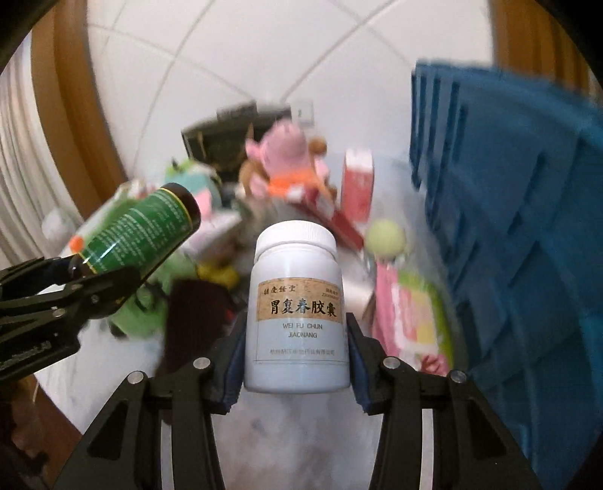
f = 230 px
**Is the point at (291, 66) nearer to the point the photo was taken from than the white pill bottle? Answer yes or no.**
No

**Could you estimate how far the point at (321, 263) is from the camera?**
10.7 cm

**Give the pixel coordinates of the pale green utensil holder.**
The camera can't see the pale green utensil holder from here.

